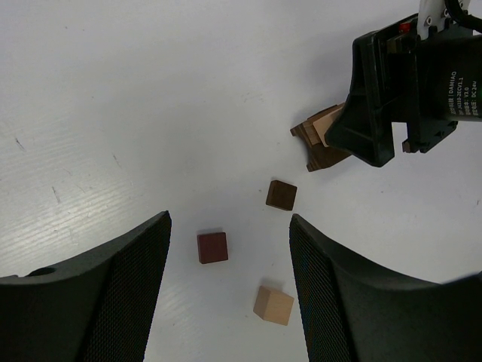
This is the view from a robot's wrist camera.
Q1. Sideways move to line up with the dark brown block located at (212,244), please. Answer in centimeters. Reply in plain English.
A1. Looks like 2.4 centimeters left.

Q2. Fingertips to the tan cube located at (273,305), what's the distance? Answer in centimeters. Reply in plain English.
A2. 19.8 centimeters away.

Q3. Advance the TCP 3 centimeters along its approach direction: would it remain short of the dark brown block located at (212,244)?
A3. Yes.

